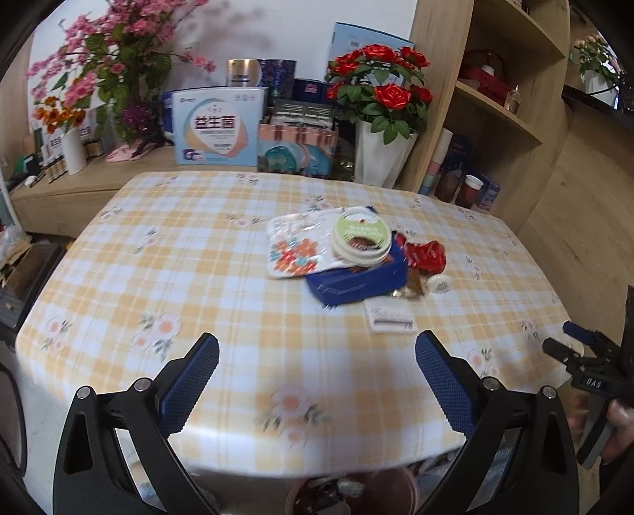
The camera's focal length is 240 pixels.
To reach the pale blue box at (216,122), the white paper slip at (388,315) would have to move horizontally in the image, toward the left.
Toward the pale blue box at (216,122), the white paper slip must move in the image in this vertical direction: up.
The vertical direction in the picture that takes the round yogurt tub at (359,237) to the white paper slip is down.
